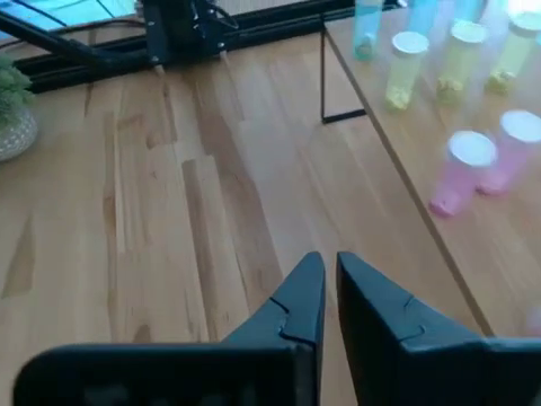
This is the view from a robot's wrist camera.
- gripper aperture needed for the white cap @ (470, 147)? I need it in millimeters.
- 27 millimetres
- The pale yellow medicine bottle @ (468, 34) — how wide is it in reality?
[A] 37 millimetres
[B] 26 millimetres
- [B] 26 millimetres
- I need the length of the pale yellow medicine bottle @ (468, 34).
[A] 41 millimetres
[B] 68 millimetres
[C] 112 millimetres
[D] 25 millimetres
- [B] 68 millimetres
